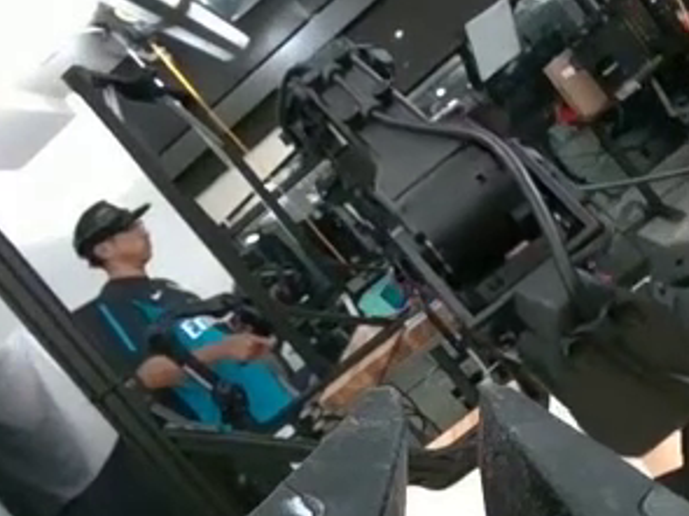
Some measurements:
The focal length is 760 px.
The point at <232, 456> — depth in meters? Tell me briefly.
Roughly 0.85 m from the viewpoint.
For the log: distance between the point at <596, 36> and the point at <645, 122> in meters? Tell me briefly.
My estimate is 0.57 m.
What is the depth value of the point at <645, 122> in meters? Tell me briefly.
It's 4.36 m away.
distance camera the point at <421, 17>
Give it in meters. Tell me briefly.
The point at <421, 17> sits about 4.80 m away.
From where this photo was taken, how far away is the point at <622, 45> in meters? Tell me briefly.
Close to 4.33 m.
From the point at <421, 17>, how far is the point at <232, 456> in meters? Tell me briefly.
It comes to 4.35 m.
